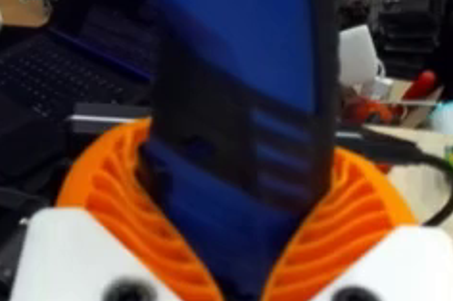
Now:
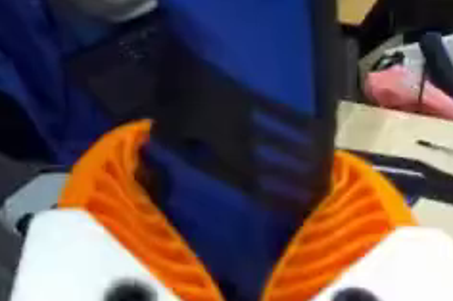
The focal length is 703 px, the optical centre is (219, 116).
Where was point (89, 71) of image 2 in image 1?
out of view
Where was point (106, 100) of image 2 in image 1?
out of view
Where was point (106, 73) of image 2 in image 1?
out of view
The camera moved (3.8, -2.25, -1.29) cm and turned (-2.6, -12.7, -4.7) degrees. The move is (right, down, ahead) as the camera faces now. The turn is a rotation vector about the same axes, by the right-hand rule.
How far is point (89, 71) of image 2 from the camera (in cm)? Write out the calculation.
Match in image 1: out of view, so can't triangulate
Depth by eye ≈ 108.2 cm
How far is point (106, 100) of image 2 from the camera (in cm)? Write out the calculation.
Match in image 1: out of view, so can't triangulate
Depth by eye ≈ 101.6 cm
